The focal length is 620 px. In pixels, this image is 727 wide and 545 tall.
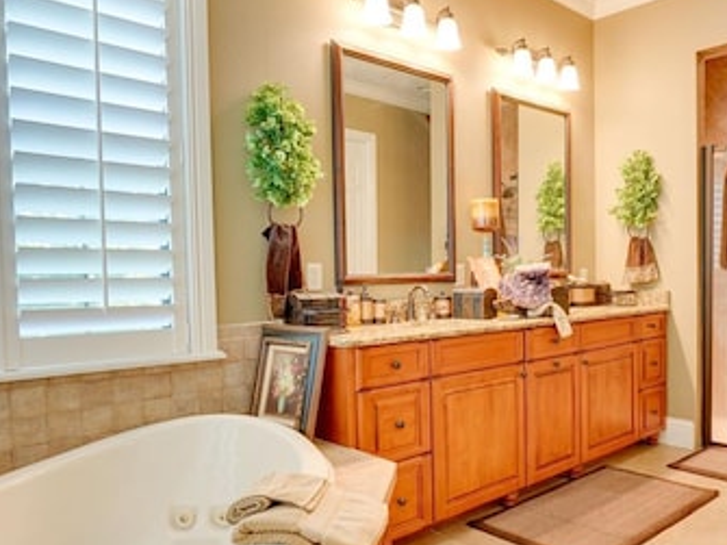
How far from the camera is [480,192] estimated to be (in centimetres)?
352

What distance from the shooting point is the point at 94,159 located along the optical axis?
2.36 meters

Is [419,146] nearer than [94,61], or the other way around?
[94,61]

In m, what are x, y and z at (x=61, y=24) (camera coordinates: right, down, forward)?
(-0.95, -0.80, 2.31)

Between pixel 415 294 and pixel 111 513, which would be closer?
pixel 111 513

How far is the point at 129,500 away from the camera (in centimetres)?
215

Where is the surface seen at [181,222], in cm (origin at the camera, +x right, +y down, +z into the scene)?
(-65, -18, 252)

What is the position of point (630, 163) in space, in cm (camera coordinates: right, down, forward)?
(177, -72, 392)

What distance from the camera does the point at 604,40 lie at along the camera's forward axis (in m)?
4.20

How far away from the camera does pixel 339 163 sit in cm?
292

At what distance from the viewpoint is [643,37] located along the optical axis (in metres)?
3.96

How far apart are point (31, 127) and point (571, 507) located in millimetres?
2707

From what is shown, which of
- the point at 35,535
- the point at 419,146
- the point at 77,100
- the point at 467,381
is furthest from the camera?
the point at 419,146

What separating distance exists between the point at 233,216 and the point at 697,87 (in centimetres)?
295

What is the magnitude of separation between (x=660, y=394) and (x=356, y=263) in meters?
2.28

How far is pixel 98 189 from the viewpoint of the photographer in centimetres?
236

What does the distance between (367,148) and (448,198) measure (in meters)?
0.55

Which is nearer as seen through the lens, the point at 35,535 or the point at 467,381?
the point at 35,535

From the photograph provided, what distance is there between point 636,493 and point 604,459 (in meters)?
0.60

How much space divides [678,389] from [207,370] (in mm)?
2946

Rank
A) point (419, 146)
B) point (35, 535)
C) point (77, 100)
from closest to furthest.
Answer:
point (35, 535) < point (77, 100) < point (419, 146)

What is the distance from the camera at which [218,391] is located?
8.48 feet

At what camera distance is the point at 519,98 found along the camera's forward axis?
3.71 metres
